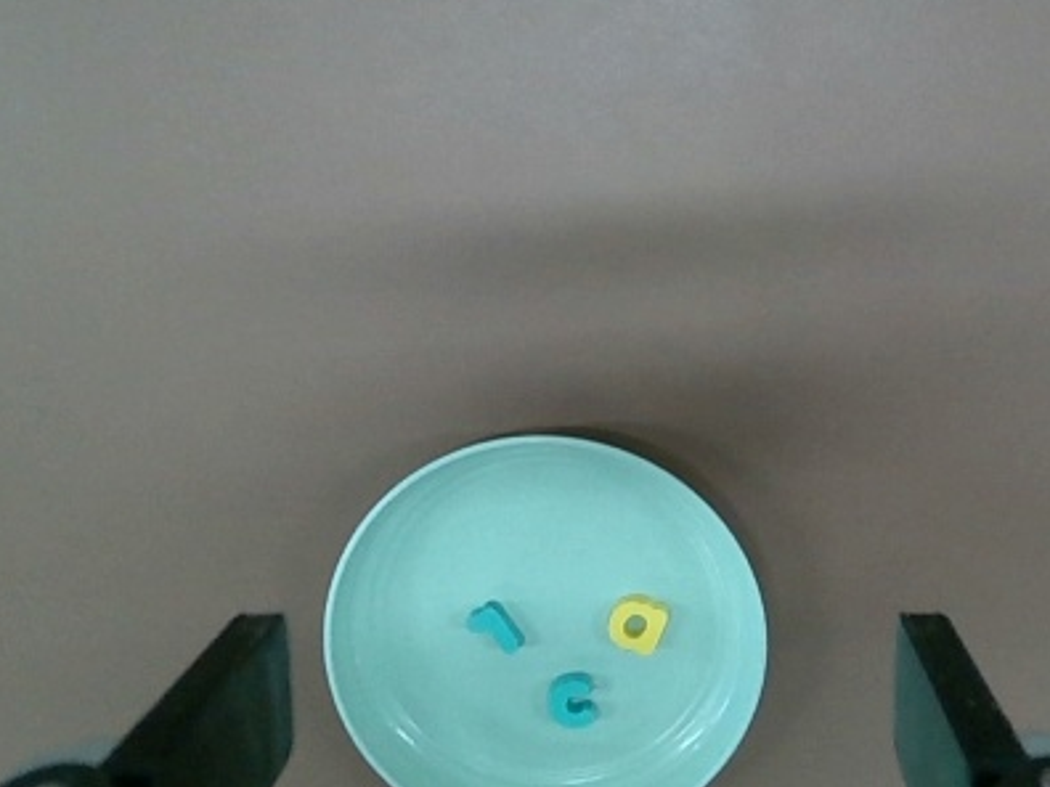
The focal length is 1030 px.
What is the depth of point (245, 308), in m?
0.46
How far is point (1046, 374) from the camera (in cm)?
46.6
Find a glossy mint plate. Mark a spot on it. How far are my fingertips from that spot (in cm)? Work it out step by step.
Where the fingertips would meet: pixel (595, 635), depth: about 16.4 cm
Glossy mint plate: pixel (550, 528), depth: about 47.1 cm
Forward = object depth - fingertip depth = 47.1 - 16.4 = 30.7 cm
Right of the fingertips: about -4.0 cm
Down from the fingertips: about 6.7 cm
Distance = sqrt(forward^2 + right^2 + down^2) = sqrt(30.7^2 + (-4.0)^2 + 6.7^2) = 31.7 cm
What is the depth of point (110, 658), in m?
0.48
